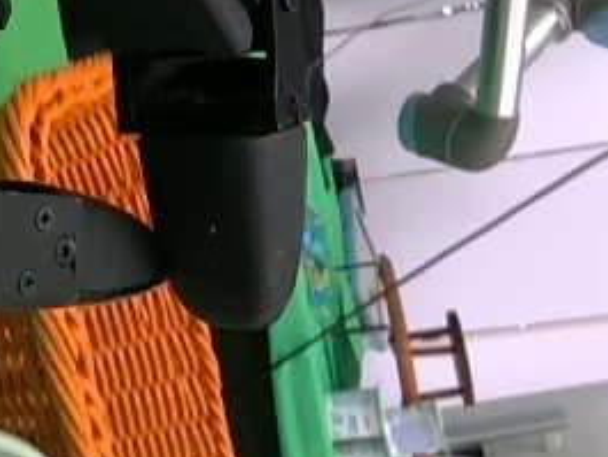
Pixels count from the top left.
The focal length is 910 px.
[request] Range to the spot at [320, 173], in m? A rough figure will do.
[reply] Maybe 1.2 m.
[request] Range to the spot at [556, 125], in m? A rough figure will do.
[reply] Maybe 2.0 m.
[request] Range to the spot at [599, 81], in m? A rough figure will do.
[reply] Maybe 2.0 m.
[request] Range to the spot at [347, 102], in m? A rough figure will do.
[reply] Maybe 2.0 m.
